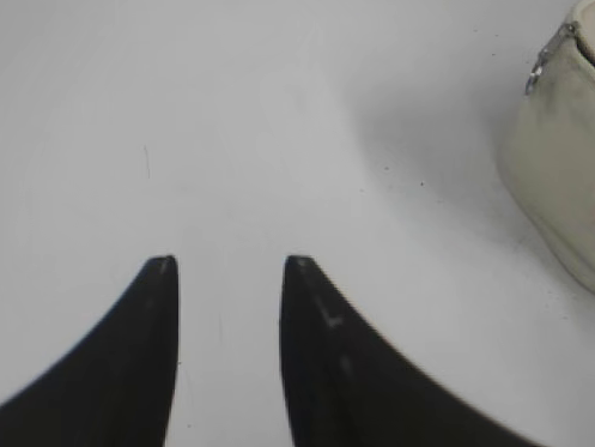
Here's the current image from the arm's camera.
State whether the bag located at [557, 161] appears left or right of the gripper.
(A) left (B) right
(B) right

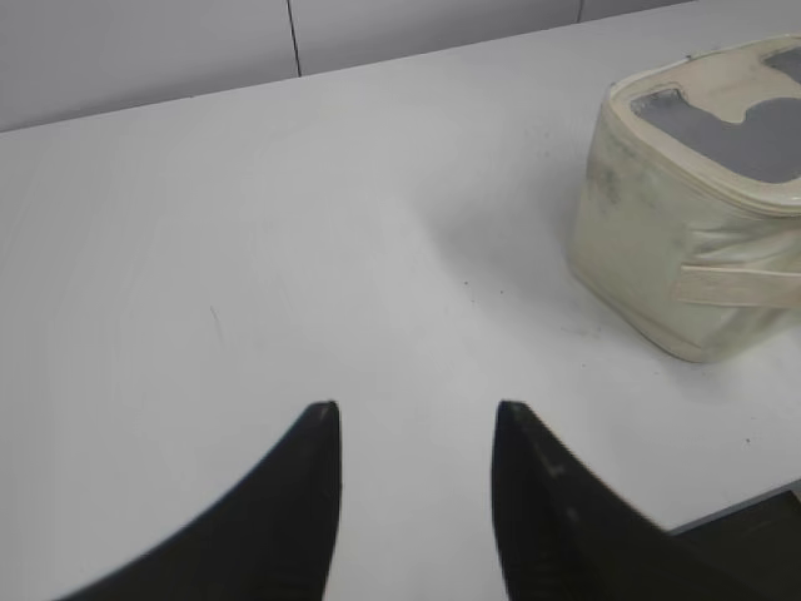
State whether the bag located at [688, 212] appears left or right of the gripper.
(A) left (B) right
(B) right

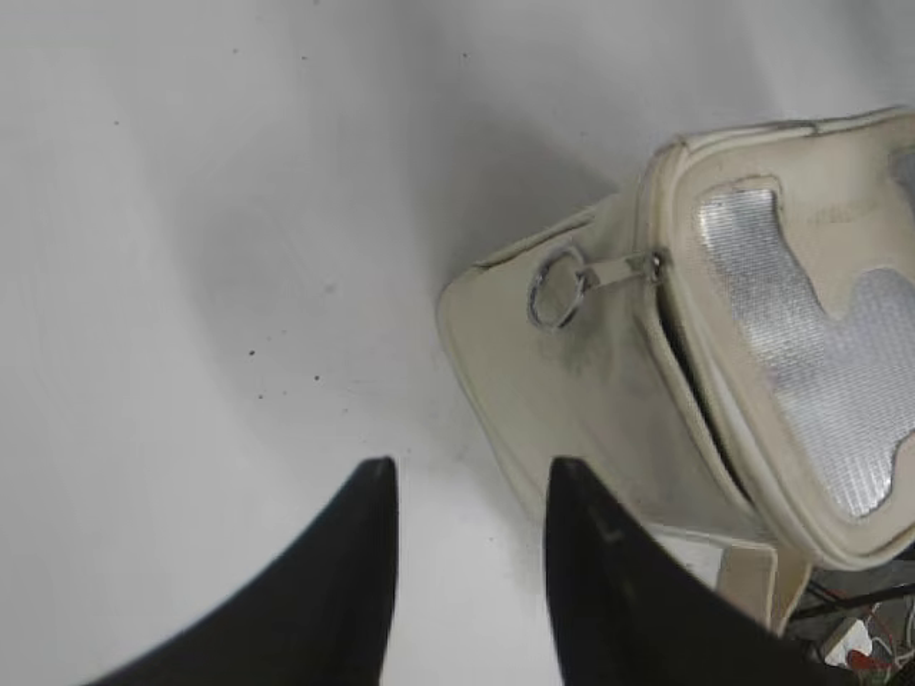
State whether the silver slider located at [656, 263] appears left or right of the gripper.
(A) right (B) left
(A) right

